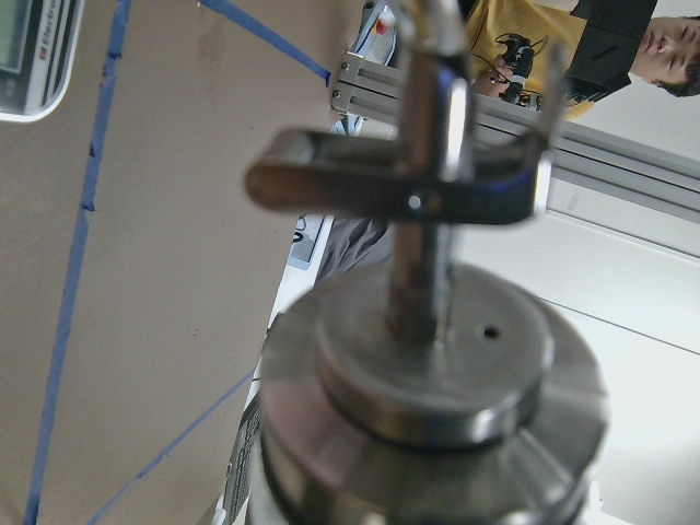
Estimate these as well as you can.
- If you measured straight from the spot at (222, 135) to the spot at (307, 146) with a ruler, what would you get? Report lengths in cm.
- approx. 29 centimeters
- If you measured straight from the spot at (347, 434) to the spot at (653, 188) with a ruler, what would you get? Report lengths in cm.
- approx. 56 centimeters
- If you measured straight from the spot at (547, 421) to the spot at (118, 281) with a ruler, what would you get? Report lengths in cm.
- approx. 29 centimeters
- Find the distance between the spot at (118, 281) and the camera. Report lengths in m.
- approx. 0.32 meters
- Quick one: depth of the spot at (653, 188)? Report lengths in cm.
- approx. 54 centimeters
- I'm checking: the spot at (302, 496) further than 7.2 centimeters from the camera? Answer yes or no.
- yes
